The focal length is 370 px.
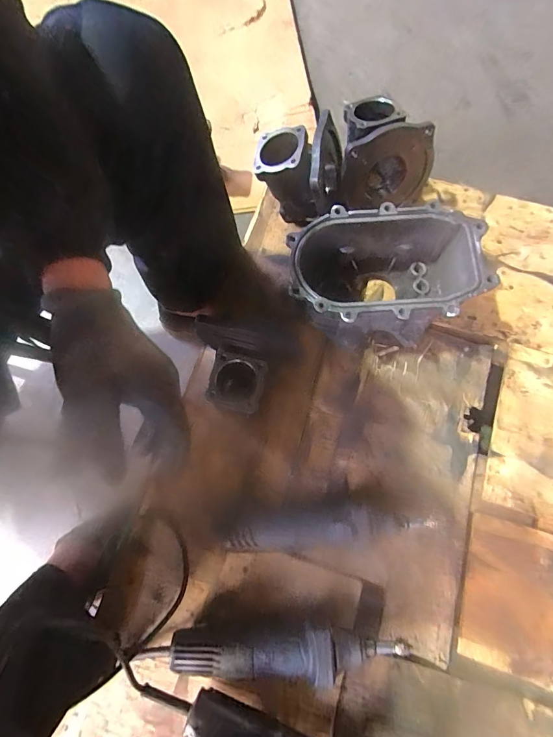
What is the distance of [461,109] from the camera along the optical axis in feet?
2.727

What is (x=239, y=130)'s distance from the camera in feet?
2.819

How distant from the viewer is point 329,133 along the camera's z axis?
0.574 metres

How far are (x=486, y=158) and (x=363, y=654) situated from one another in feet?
3.394

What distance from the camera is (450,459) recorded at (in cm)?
55.2

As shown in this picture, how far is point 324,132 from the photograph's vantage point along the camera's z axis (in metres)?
0.573

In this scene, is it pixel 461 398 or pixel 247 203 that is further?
pixel 247 203

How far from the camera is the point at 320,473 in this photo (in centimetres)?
54.9

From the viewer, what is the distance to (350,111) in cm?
56.8

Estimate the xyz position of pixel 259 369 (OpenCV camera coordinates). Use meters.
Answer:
(-0.022, 0.001, 0.476)

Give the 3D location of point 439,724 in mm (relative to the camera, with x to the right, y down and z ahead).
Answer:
(202, 442, 456)

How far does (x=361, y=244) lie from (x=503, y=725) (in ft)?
2.163

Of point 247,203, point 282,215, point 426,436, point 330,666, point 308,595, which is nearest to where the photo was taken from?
point 330,666

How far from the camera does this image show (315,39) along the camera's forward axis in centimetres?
100.2

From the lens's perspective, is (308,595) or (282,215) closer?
(308,595)

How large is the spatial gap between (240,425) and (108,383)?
13.48 inches

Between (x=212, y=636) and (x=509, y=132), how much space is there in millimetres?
1144

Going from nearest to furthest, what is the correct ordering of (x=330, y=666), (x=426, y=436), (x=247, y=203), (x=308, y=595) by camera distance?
(x=330, y=666)
(x=308, y=595)
(x=426, y=436)
(x=247, y=203)

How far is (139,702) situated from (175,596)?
5.76 inches

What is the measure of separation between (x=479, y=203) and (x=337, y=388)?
0.414 meters

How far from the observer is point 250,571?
50.3cm

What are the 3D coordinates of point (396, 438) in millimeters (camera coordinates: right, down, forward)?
(183, 108, 562)

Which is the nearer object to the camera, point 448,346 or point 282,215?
point 448,346
